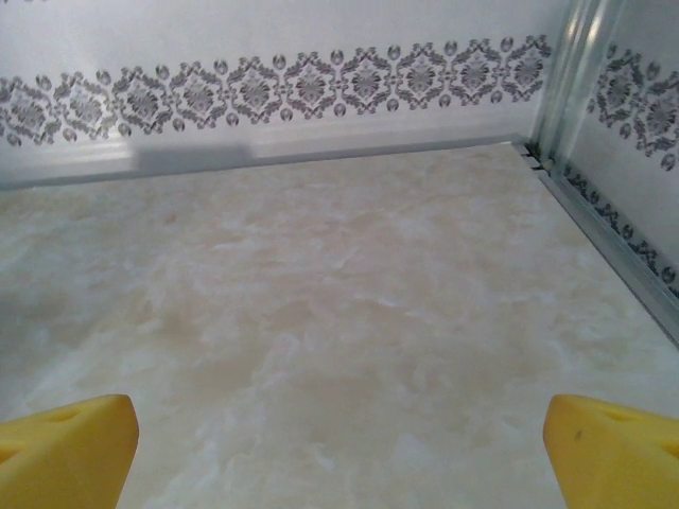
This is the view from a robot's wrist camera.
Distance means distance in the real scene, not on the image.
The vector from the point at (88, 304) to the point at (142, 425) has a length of 12.6 centimeters.
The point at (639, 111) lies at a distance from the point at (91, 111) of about 54.2 centimeters.
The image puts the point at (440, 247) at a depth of 35.6 centimeters.
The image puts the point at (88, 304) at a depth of 32.6 centimeters.
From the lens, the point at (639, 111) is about 38.1 centimeters away.
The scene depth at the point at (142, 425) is 25.1 centimeters.
